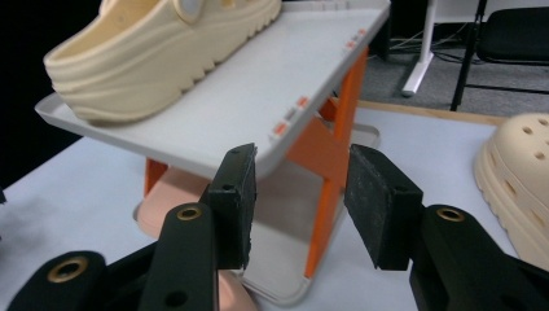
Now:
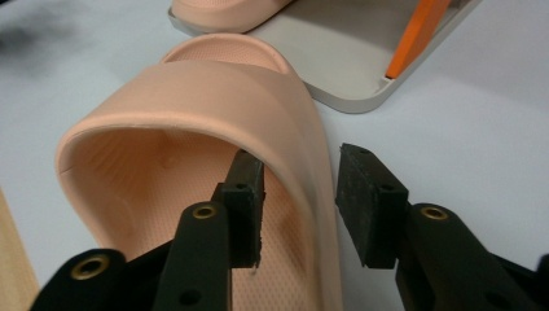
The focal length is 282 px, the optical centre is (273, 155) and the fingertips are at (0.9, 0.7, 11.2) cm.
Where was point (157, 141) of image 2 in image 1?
out of view
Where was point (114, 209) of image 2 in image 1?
out of view
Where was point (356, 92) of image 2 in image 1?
[286, 289]
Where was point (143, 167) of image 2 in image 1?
out of view
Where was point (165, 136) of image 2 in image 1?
out of view
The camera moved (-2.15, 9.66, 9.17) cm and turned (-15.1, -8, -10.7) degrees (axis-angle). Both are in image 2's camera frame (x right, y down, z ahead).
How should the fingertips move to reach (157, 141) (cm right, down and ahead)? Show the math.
In image 1: out of view, so can't triangulate
Estimated depth: about 15.4 cm
Right of the camera = (x - centre x) * depth / focal length = (157 - 273) * 15.4 / 282 = -6.3 cm
Down from the camera = (y - centre y) * depth / focal length = (141 - 155) * 15.4 / 282 = -0.8 cm
Offset = (right, down, depth) - fingertips = (-6.3, -0.8, 15.4) - (0.9, 0.7, 11.2) = (-7.2, -1.5, 4.2) cm
Between the fingers? no
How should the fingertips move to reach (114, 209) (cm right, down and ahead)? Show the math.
In image 1: out of view, so can't triangulate
Estimated depth: about 12.7 cm
Right of the camera = (x - centre x) * depth / focal length = (114 - 273) * 12.7 / 282 = -7.2 cm
Down from the camera = (y - centre y) * depth / focal length = (209 - 155) * 12.7 / 282 = 2.4 cm
Offset = (right, down, depth) - fingertips = (-7.2, 2.4, 12.7) - (0.9, 0.7, 11.2) = (-8.1, 1.7, 1.5) cm
Between the fingers? no
